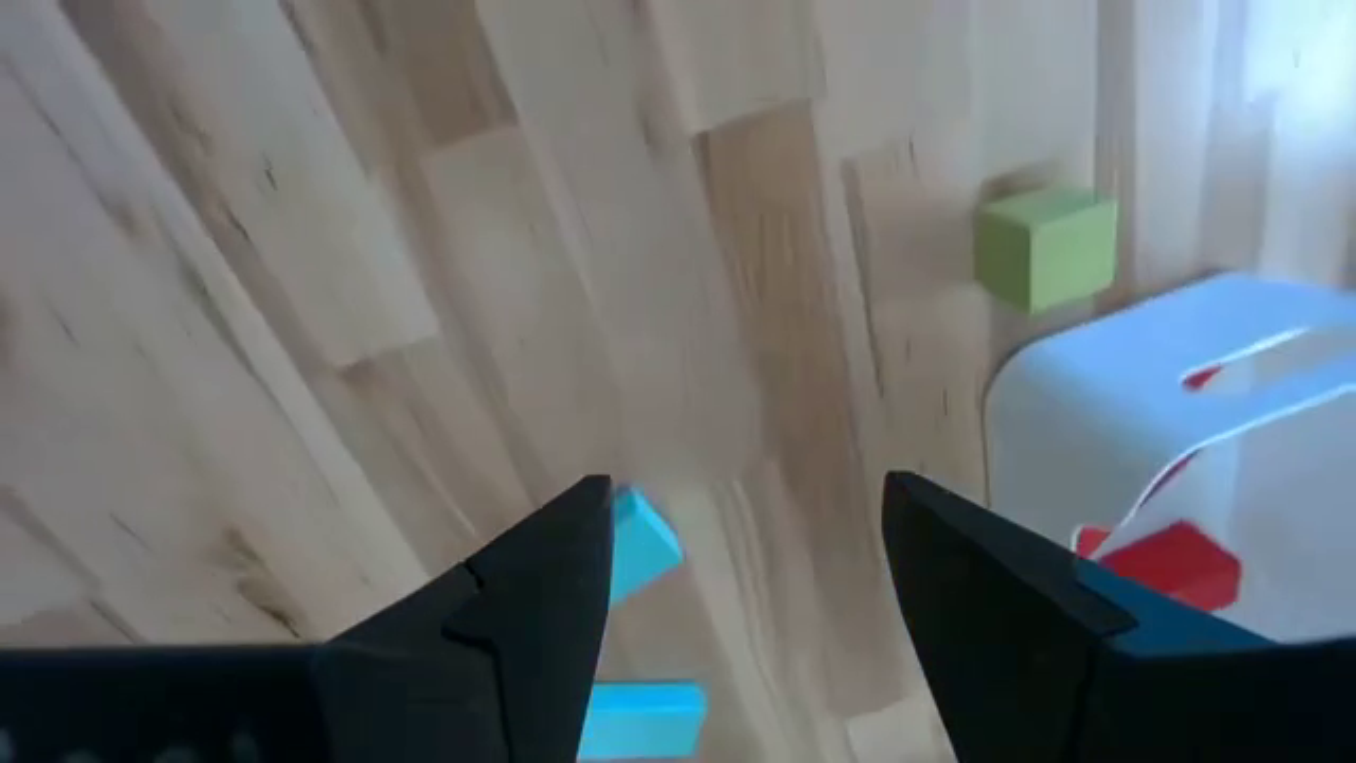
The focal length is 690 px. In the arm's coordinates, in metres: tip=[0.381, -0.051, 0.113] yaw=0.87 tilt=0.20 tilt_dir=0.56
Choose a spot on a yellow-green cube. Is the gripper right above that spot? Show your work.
Yellow-green cube: at (1043, 244)
Where the gripper would land: (647, 279)
Offset right in the image: about 0.122 m
Offset up in the image: about 0.013 m
Image right, in the arm's axes = (cos(yaw), sin(yaw)) = (cos(0.87), sin(0.87)) = (0.645, 0.764)
Image up, in the arm's axes = (-sin(yaw), cos(yaw)) = (-0.764, 0.645)
Move = offset right * image right + offset up * image up = 0.122 * (0.645, 0.764) + 0.013 * (-0.764, 0.645) = (0.069, 0.102) m
New position = tip + move = (0.381, -0.051) + (0.069, 0.102) = (0.450, 0.051) m
Distance to move = sqrt(0.069^2 + 0.102^2) = 0.123 m
Lined up (within 0.02 m)? 0.123 >= 0.02, so no
